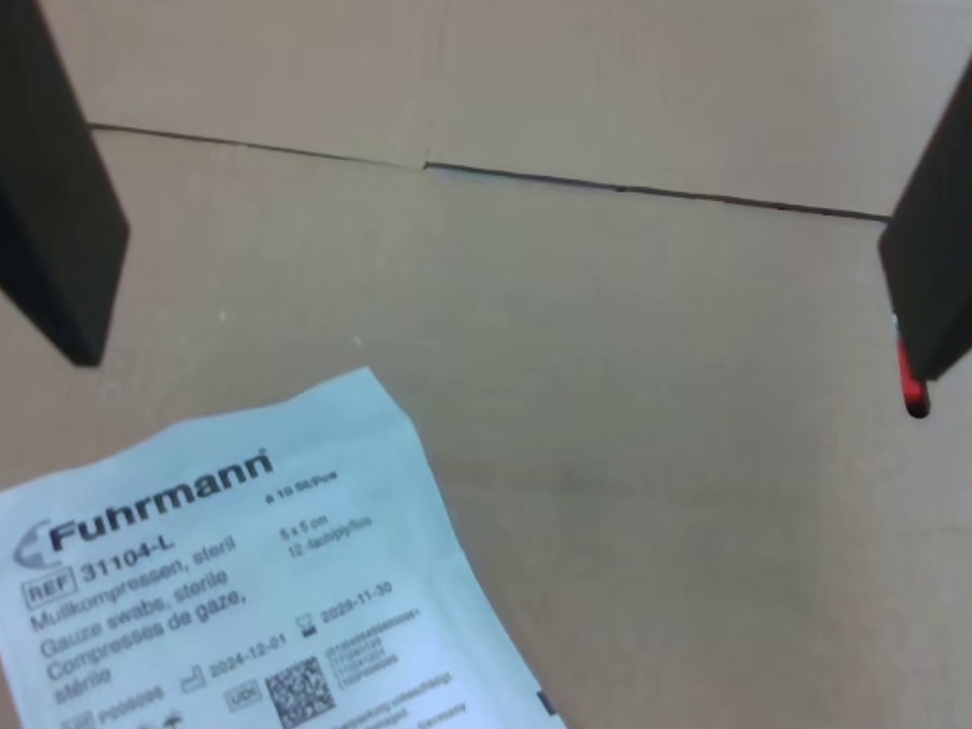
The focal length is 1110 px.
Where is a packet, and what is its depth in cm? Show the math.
Pixel: (272, 625)
Endpoints: (21, 724), (475, 579)
Size in pixels = sqrt((475 - 21)^2 + (724 - 579)^2) = 477 px
Real size: about 7.0 cm
Distance from the camera = focal length * real size / size in pixels = 1110 * 7.0 / 477 = 16.3 cm
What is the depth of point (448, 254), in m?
0.243
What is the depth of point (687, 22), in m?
0.288
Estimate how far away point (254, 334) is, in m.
0.228
